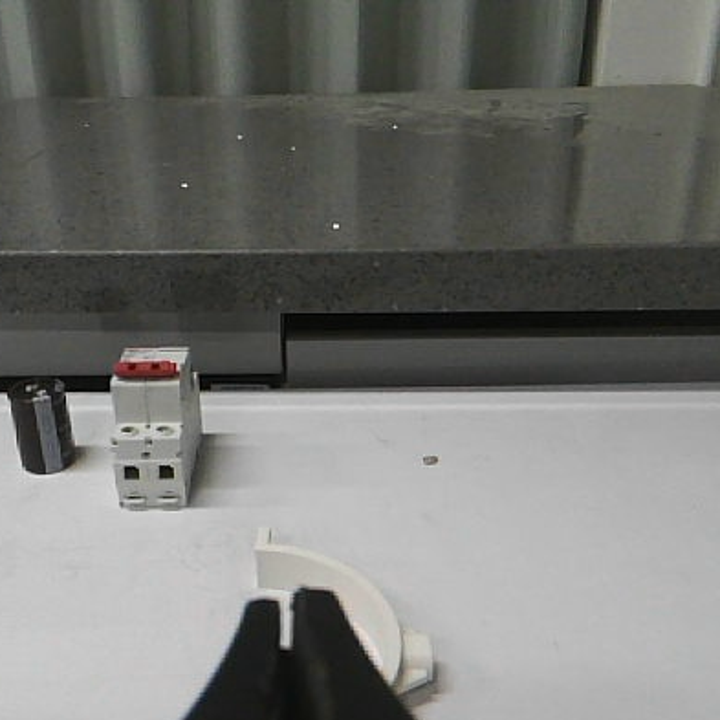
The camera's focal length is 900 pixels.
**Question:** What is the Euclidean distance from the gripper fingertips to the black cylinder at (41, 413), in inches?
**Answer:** 15.3 inches.

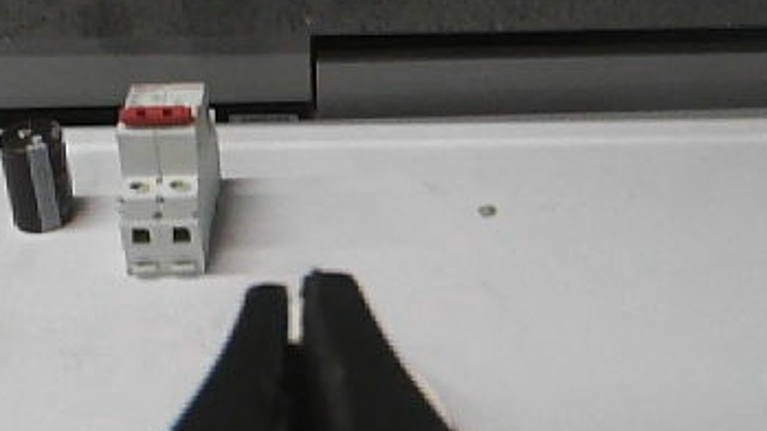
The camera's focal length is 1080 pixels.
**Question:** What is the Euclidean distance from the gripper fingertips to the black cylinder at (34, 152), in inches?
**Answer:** 15.7 inches.

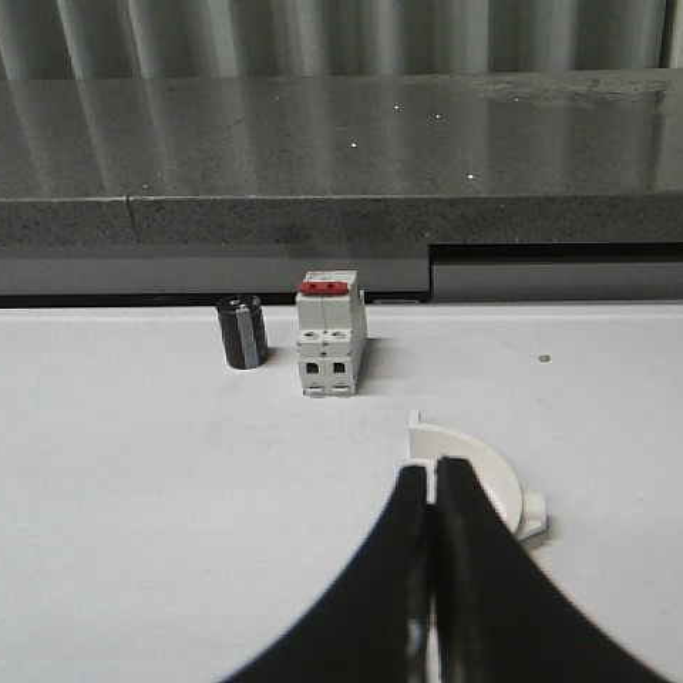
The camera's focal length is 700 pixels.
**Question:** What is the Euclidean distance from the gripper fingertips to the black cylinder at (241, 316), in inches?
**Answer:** 15.3 inches.

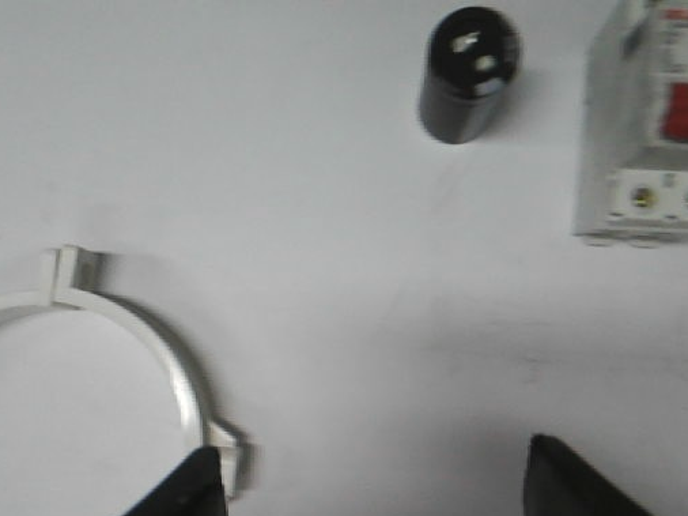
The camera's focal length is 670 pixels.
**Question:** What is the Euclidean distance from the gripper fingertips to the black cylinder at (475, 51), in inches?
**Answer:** 5.9 inches.

